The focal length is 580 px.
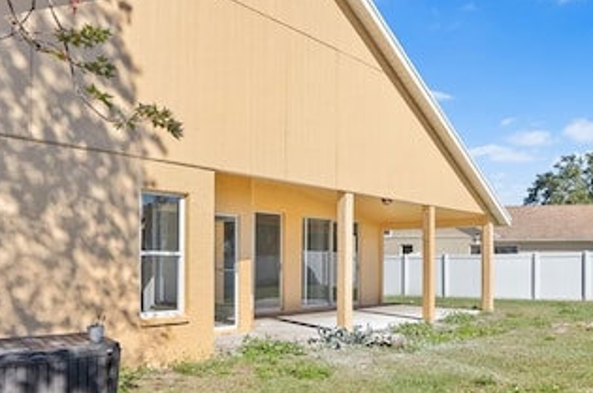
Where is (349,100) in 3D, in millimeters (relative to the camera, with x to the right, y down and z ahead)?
(1070, -1815, 11487)

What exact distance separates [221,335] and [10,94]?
17.7 ft

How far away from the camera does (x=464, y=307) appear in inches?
683

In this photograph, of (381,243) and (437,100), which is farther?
(381,243)

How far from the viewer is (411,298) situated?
2183 cm

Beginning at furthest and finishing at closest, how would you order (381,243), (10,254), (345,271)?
1. (381,243)
2. (345,271)
3. (10,254)

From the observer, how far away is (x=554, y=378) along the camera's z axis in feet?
22.6

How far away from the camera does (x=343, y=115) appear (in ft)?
37.1

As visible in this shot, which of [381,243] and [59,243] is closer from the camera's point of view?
[59,243]

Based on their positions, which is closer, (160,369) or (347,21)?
(160,369)

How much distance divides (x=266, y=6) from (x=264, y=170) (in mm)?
2613

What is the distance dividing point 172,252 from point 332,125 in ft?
13.4

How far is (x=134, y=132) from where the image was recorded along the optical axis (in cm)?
803

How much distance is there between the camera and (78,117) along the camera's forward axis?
7.47 m

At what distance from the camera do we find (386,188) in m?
12.2

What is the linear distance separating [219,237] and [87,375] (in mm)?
5610

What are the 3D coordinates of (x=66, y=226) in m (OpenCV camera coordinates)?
(-2.69, 0.40, 7.26)

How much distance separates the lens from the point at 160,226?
28.2 ft

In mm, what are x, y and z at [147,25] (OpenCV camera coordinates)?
(-1899, -2196, 8262)

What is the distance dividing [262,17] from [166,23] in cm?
189

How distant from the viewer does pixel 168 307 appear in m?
8.56

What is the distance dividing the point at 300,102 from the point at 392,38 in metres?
2.92

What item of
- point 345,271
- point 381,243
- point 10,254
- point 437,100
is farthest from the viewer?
point 381,243
